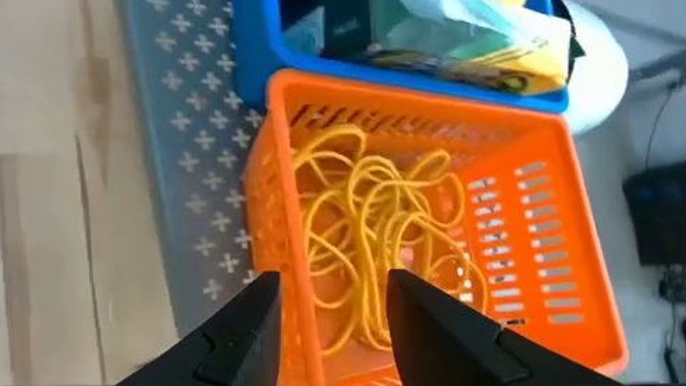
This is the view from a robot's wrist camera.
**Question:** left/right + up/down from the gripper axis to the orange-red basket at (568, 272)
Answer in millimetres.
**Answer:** right: 109 millimetres, down: 37 millimetres

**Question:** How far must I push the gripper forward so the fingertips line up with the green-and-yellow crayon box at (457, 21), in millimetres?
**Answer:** 58 millimetres

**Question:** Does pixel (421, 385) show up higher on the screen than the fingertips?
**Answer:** no

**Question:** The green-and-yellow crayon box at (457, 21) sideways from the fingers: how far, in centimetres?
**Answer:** right: 3.8 centimetres

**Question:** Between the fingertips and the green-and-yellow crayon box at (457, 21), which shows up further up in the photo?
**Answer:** the green-and-yellow crayon box at (457, 21)

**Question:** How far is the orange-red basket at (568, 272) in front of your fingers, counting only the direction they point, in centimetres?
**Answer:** 8.5 centimetres

